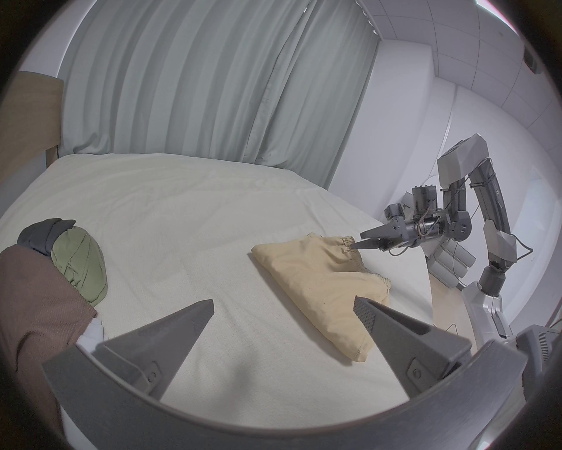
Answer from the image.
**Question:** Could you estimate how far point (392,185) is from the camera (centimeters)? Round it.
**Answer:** 179cm

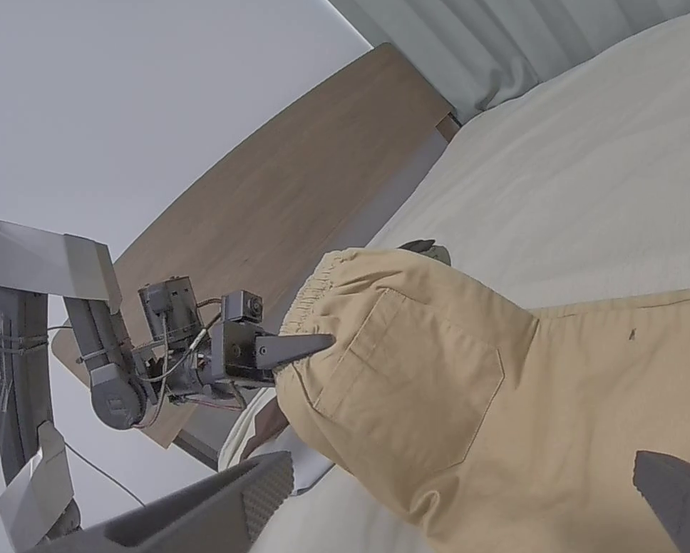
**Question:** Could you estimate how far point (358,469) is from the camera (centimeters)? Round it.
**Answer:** 29cm

